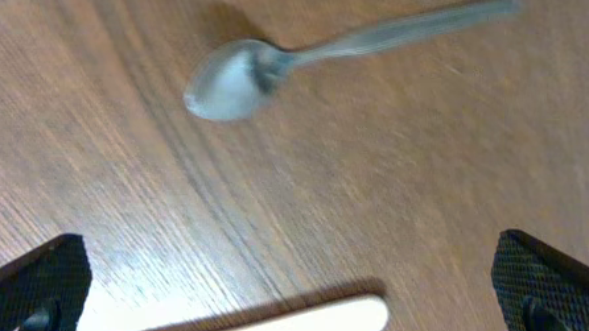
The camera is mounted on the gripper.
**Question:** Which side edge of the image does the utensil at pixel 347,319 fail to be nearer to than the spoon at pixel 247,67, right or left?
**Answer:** Left.

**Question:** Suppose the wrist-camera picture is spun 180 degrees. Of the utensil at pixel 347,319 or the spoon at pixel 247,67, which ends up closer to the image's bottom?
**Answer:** The spoon.

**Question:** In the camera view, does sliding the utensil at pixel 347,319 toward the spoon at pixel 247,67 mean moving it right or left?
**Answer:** Left.

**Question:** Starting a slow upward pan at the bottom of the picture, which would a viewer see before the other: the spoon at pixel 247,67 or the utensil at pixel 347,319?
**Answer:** The utensil.

